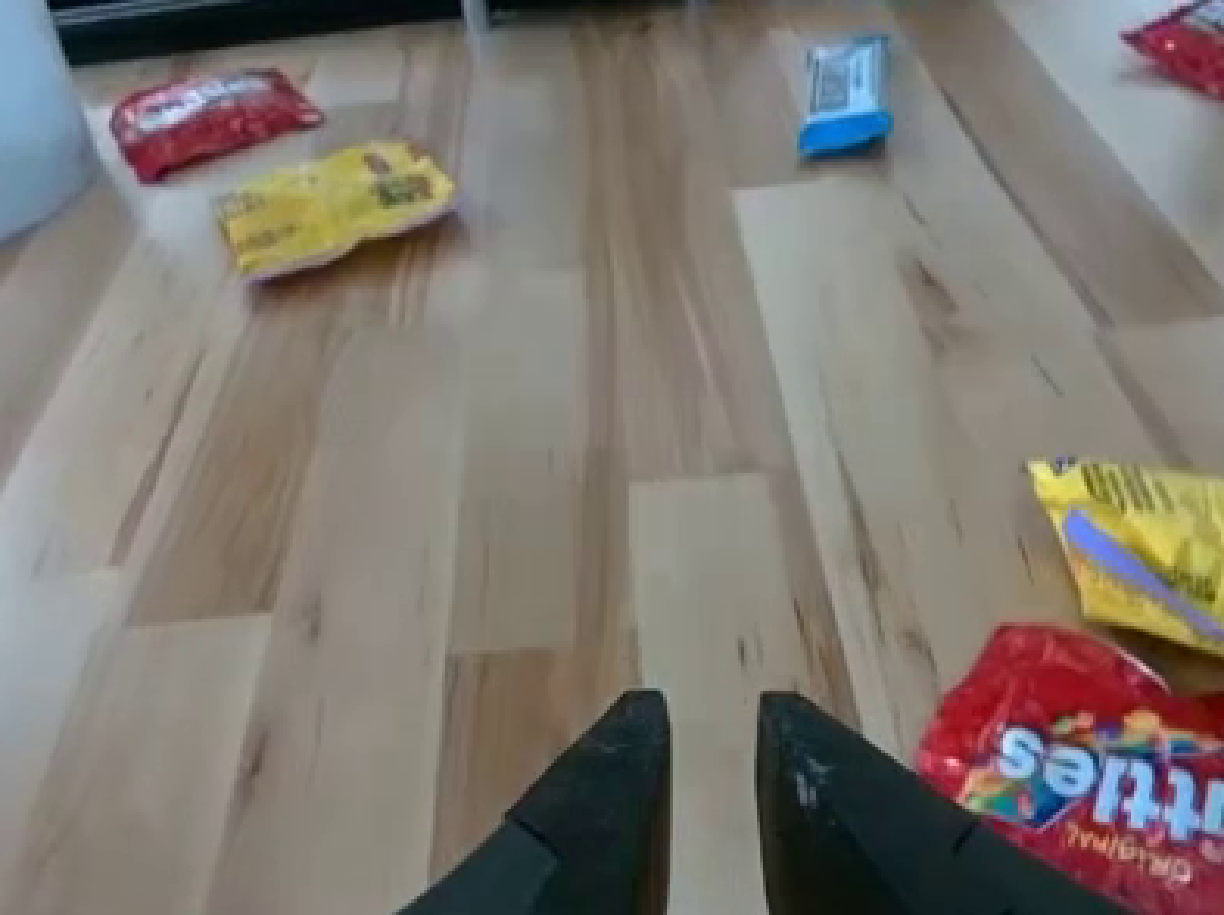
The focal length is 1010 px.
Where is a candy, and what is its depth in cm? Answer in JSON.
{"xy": [1203, 804], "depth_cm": 17.2}
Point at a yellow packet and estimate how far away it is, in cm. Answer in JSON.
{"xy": [359, 197], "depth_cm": 36.2}
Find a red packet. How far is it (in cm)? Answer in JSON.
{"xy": [194, 119], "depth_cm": 42.1}
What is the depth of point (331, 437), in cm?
28.7
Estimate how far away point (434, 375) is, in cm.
30.1
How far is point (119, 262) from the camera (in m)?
0.366
